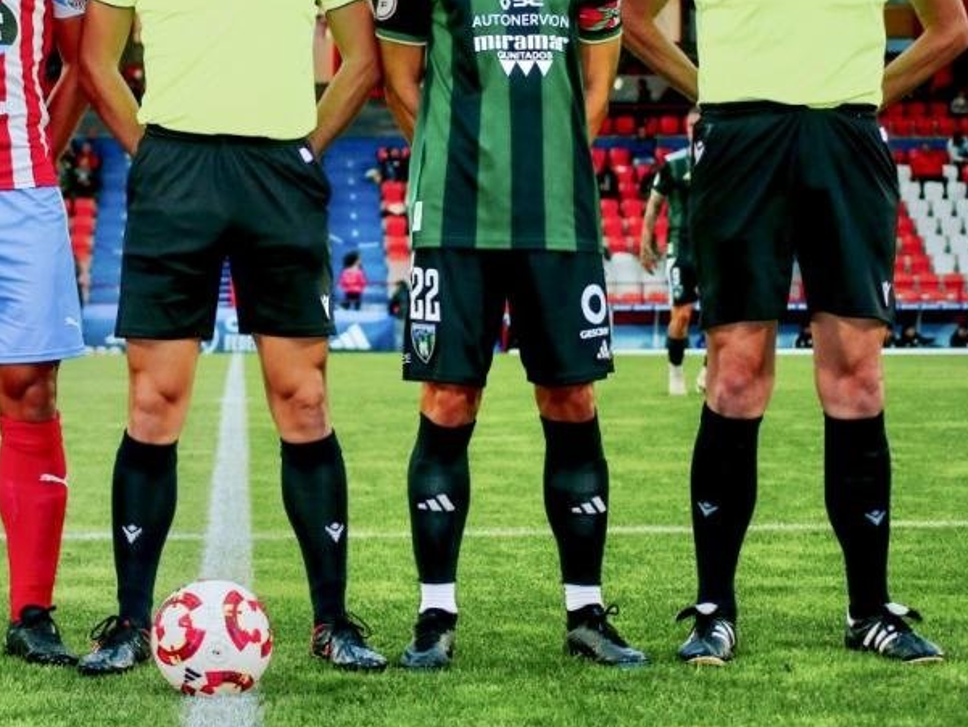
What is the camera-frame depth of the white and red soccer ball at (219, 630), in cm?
414.5
